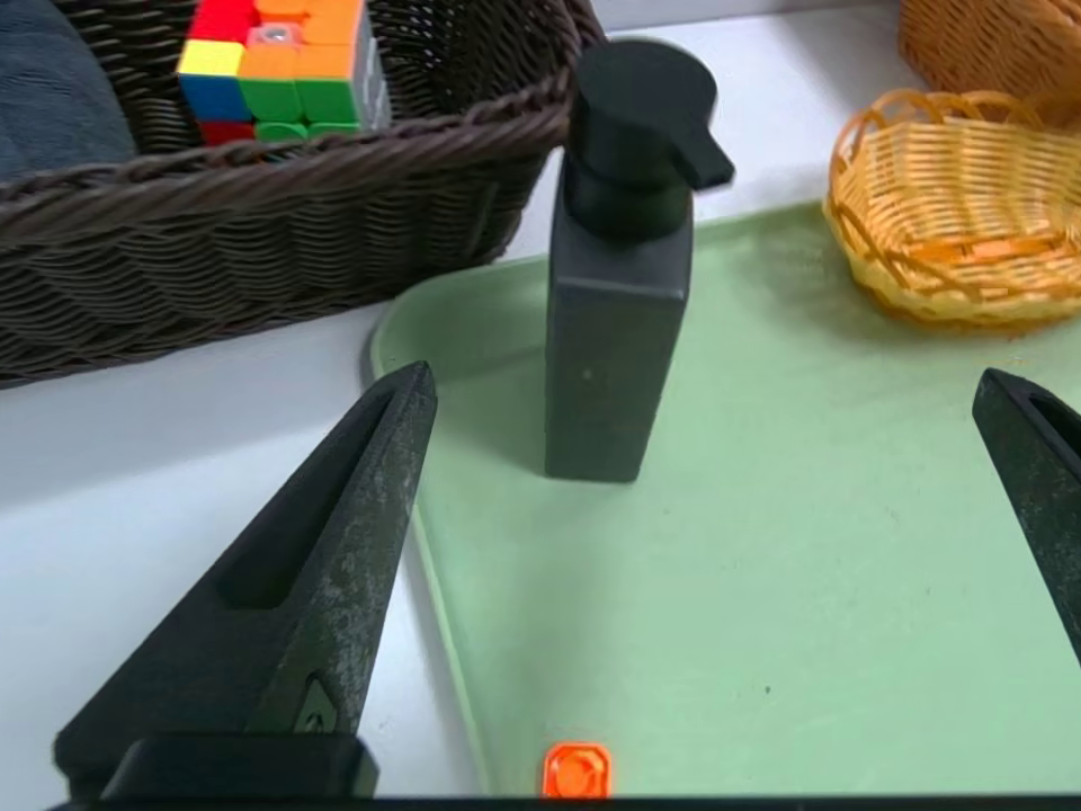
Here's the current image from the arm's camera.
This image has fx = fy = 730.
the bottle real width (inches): 1.3
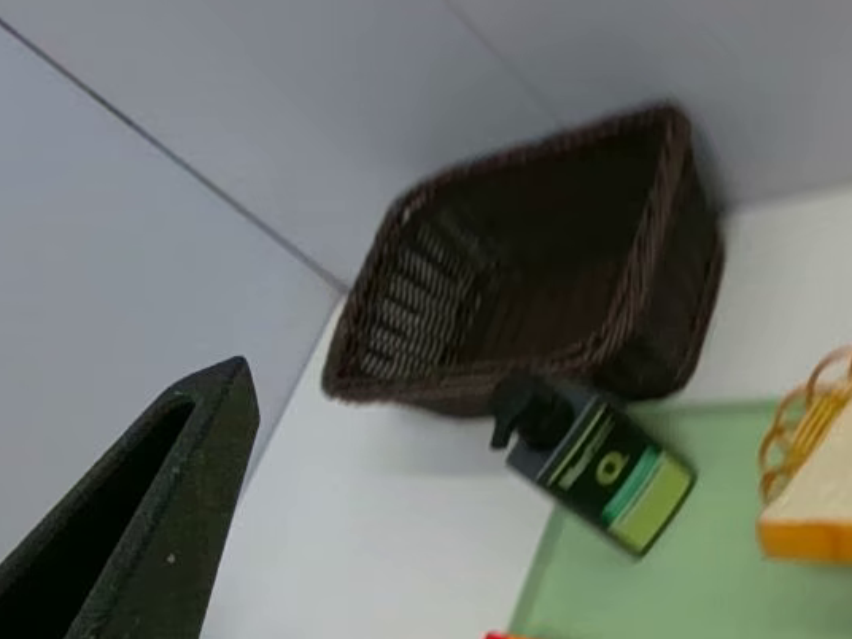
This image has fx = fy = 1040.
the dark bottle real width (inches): 2.3
